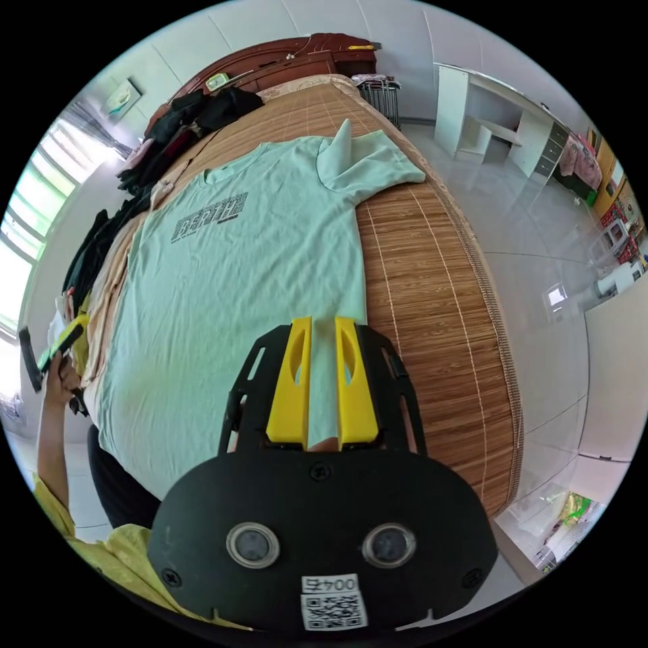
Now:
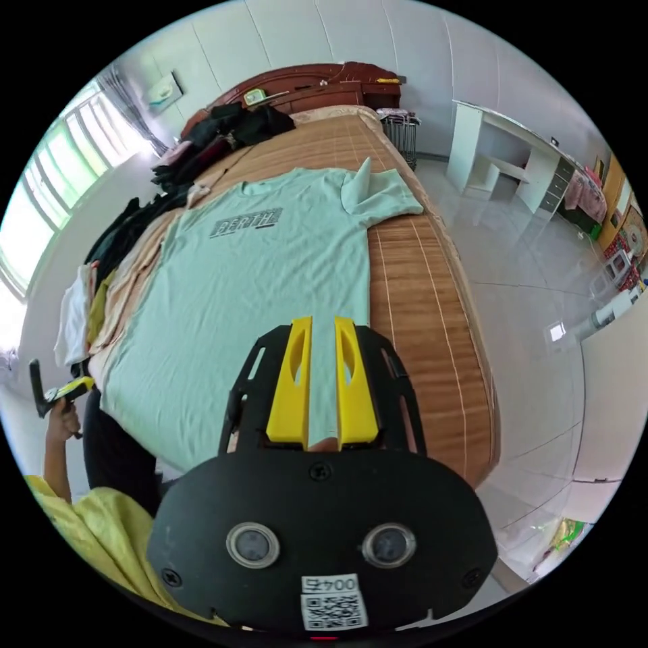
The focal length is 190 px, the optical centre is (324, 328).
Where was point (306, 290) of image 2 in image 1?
[280, 305]
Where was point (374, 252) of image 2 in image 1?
[367, 240]
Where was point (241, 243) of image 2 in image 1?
[202, 244]
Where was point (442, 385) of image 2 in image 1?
[463, 428]
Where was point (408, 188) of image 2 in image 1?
[400, 151]
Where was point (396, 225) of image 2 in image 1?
[393, 198]
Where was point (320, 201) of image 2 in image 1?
[292, 177]
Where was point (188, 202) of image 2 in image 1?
[151, 203]
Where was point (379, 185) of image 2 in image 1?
[363, 151]
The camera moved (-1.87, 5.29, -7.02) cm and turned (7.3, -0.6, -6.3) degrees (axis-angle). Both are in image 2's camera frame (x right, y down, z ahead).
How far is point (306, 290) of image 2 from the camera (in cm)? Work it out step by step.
Match in image 1: (280, 305)
Lens distortion: small
With the camera's turn undone = (280, 305) rotated by (-7.3, 0.6, 6.3) degrees = (284, 325)
Shift in y = 325 − 290 = 35 px
Pixels from centre = 325 − 328 = -3 px
Depth = (focal length × move down − pixels from centre × move ahead) ÷ shift = (190 × 5.29 − (-3) × (-7.02)) ÷ 35 = (1005.1 − 21.06) ÷ 35 = 984.04 ÷ 35 = 28.1 cm
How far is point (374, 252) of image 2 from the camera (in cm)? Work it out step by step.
Match in image 1: (367, 240)
Lens distortion: too large to triangulate
Depth by eye ≈ 29.6 cm
